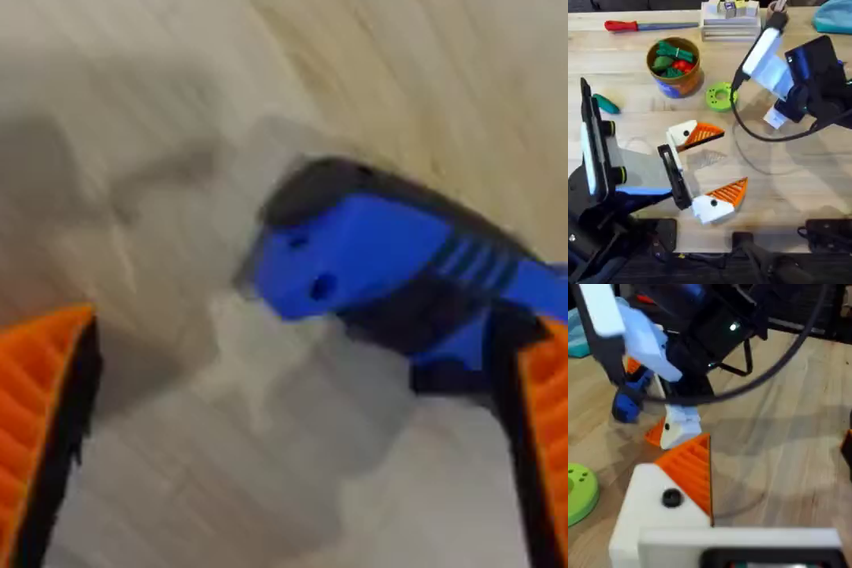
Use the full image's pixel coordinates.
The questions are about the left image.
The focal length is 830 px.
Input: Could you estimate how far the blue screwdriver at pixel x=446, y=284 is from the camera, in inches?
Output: Estimated at 8.5 in.
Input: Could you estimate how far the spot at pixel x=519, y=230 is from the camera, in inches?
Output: Estimated at 11.1 in.
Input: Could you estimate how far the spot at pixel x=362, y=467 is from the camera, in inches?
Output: Estimated at 10.3 in.
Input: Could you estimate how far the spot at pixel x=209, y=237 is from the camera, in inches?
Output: Estimated at 8.6 in.
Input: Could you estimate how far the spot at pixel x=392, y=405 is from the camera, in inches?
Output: Estimated at 10.4 in.
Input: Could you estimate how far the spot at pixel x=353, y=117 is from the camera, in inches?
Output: Estimated at 9.3 in.
